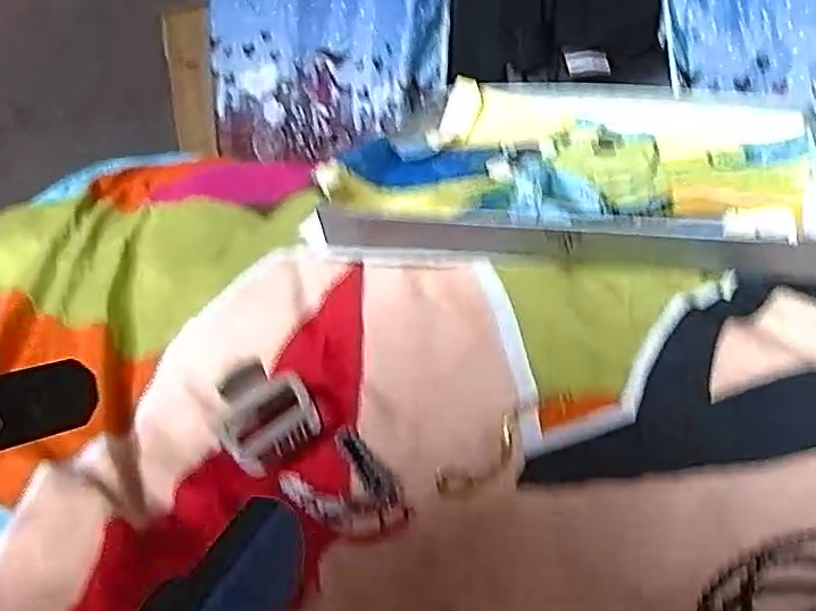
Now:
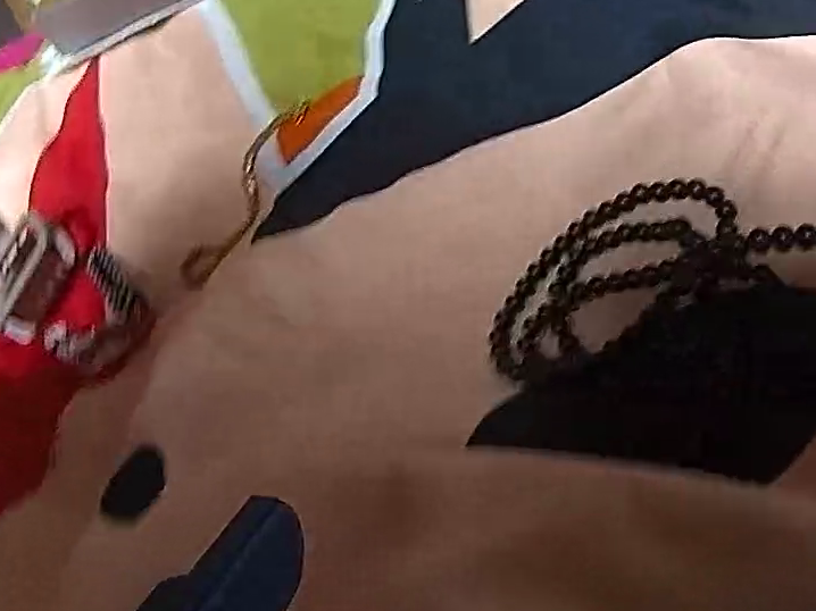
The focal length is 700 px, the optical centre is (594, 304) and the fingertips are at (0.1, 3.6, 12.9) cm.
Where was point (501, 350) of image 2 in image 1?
out of view
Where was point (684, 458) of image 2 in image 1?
out of view
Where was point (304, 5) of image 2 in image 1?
[572, 310]
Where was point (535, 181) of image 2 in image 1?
[740, 506]
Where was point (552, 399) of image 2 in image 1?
out of view
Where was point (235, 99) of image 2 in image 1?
[501, 361]
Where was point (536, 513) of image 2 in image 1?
out of view
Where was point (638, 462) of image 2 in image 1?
out of view
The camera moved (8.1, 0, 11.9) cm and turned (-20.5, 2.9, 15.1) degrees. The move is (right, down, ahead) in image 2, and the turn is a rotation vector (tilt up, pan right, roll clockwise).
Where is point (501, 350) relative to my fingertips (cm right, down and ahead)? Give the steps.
Same point in image 1: out of view, so can't triangulate
Estimated depth ≈ 20.1 cm
Right of the camera = (x - centre x) · depth / focal length = (501 - 594) · 20.1 / 700 = -2.7 cm
Down from the camera = (y - centre y) · depth / focal length = (350 - 304) · 20.1 / 700 = 1.3 cm
From the fingertips = (right, down, depth) - fingertips = (-2.7, 1.3, 20.1) - (0.1, 3.6, 12.9) = (-2.8, -2.3, 7.2) cm
Between the fingers? no
